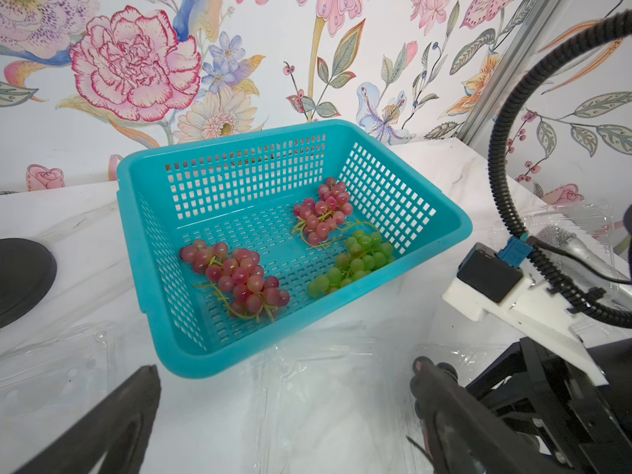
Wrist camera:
Prompt: Quick check: fingertips to the teal basket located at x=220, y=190, along the approach axis, how far?
Response: 301 mm more.

Prompt: Does the teal basket lie left or right of the jaws?
Response: I'd say left.

